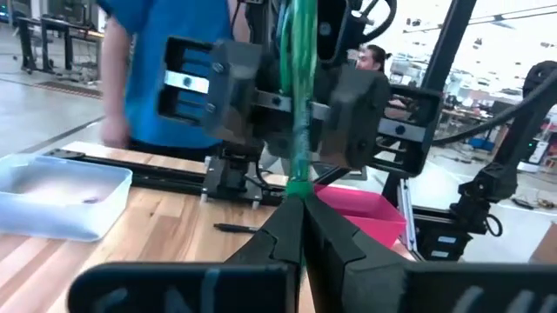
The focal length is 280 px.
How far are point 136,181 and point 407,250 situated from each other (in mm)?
573

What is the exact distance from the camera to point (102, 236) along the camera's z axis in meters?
0.415

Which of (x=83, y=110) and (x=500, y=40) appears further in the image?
(x=500, y=40)

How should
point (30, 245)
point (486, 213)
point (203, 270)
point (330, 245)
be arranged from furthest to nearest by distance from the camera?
point (486, 213), point (30, 245), point (330, 245), point (203, 270)

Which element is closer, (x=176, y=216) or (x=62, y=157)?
(x=176, y=216)

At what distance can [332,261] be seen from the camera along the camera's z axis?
2.62 inches

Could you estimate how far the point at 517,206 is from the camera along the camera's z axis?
378.7cm

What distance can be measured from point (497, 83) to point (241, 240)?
560.9cm

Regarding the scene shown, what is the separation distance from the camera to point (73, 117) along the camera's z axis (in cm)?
332.5

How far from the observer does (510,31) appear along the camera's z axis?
14.132 ft

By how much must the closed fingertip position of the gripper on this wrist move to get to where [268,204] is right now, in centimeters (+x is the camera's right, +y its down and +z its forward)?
(-3.6, 8.1, 50.8)

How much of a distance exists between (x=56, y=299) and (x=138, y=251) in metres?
0.108

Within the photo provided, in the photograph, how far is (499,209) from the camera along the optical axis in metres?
3.499

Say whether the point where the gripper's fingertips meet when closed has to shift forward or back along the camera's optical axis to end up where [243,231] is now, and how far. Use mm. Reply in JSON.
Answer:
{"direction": "forward", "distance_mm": 398}

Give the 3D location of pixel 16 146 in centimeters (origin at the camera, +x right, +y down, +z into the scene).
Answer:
(-225.3, -10.6, 238.8)

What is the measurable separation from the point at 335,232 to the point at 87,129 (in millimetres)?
3763

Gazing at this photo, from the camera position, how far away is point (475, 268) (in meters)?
0.035

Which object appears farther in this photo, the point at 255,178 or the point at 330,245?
the point at 255,178

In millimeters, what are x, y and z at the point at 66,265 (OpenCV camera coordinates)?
(-274, 137, 357)

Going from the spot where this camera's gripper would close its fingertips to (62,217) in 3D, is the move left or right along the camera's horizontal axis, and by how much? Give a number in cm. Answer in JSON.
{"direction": "left", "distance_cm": 31.0}

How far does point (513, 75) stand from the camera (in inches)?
176.88

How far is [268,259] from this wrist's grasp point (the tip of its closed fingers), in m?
0.052

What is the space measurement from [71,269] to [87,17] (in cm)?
582.4

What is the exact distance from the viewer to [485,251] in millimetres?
2455

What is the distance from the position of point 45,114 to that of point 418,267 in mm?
4202

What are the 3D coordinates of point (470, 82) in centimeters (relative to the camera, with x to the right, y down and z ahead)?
(313.1, -126.6, 460.2)

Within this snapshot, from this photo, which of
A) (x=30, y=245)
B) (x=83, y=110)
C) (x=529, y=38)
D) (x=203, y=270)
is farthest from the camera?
(x=529, y=38)
